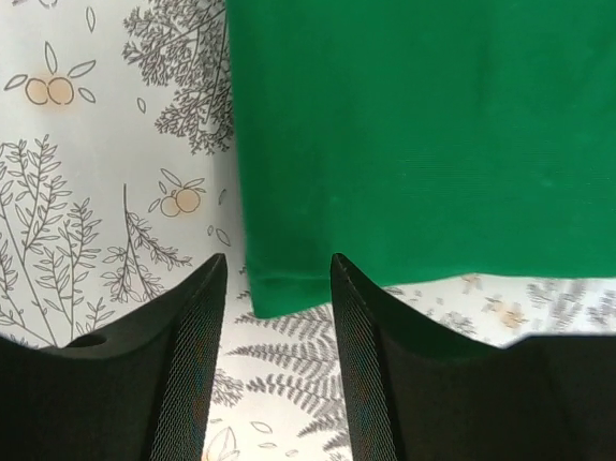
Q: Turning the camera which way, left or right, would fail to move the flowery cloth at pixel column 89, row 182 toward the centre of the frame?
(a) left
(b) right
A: b
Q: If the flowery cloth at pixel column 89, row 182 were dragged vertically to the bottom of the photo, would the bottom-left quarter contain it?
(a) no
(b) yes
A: b
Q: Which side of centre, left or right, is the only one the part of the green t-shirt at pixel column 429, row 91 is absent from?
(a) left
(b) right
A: a
